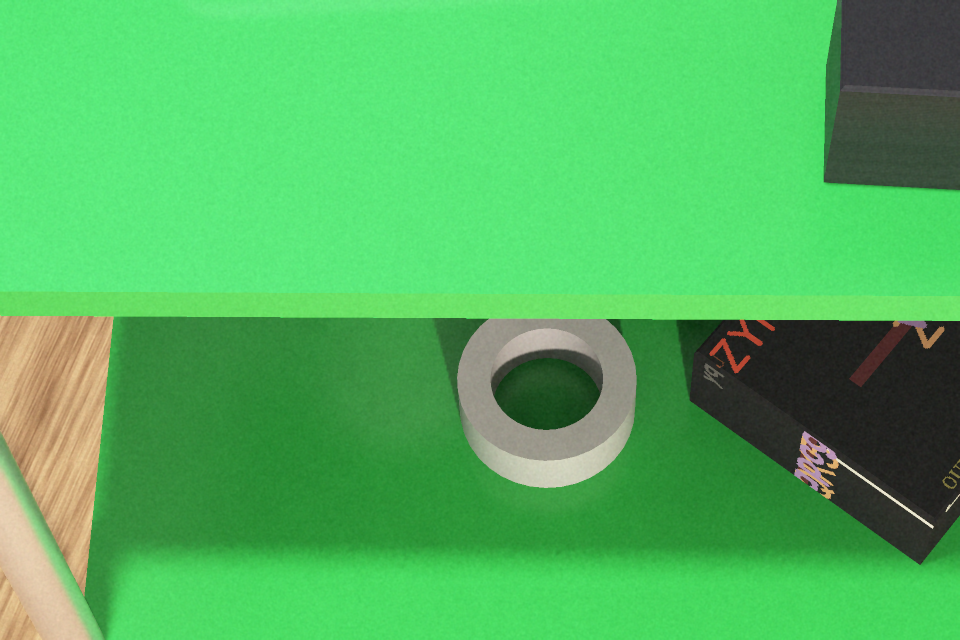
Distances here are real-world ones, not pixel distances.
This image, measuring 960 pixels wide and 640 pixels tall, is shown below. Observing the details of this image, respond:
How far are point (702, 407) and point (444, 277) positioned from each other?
0.755ft

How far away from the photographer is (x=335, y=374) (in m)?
0.709

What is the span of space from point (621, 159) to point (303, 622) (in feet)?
0.753

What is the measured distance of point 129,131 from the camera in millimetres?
499

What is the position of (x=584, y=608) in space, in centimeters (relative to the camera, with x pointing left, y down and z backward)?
(-2.9, 8.0, -67.3)

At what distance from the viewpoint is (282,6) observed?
51.2 cm

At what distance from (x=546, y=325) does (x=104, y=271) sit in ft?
0.750

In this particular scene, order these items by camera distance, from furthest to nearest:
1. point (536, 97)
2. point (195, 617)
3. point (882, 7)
1. point (195, 617)
2. point (536, 97)
3. point (882, 7)

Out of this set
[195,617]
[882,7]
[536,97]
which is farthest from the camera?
[195,617]

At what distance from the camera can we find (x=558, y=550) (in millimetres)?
681

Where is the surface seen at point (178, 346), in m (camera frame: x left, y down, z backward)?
(0.089, 0.008, -0.714)

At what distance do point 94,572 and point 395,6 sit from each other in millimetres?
238

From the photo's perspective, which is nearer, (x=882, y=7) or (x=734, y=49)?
(x=882, y=7)

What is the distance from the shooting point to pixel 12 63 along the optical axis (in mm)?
508

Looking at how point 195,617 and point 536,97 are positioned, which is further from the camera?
point 195,617

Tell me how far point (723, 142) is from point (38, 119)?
142mm

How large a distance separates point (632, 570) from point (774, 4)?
218 millimetres

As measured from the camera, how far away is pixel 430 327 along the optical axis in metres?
0.715

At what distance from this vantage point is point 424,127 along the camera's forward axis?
0.497 m

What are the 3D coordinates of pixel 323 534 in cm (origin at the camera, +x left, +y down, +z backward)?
(4.4, 6.1, -68.5)

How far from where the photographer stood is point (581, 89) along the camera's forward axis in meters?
0.500

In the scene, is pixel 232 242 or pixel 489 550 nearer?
pixel 232 242

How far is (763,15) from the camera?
50.7cm
